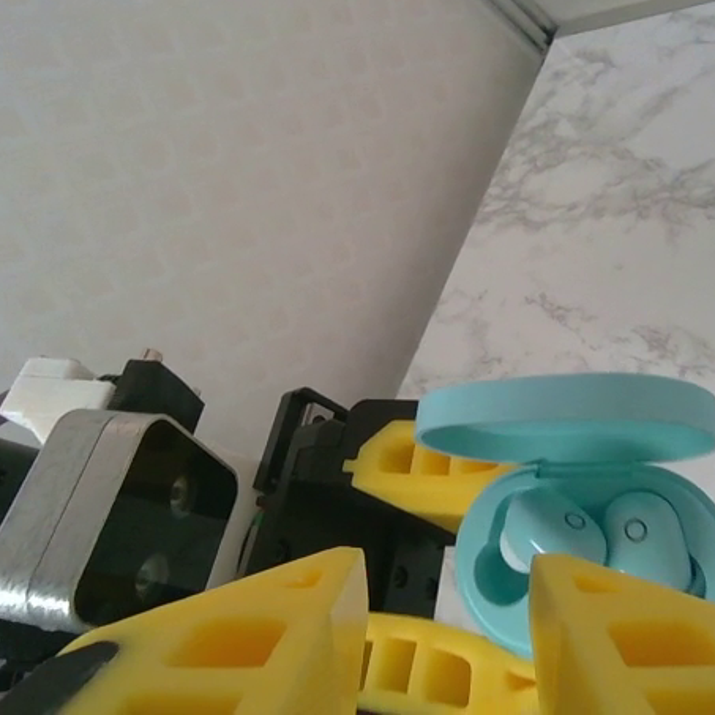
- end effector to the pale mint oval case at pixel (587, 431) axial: 0.9 in
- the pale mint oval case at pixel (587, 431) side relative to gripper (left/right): right
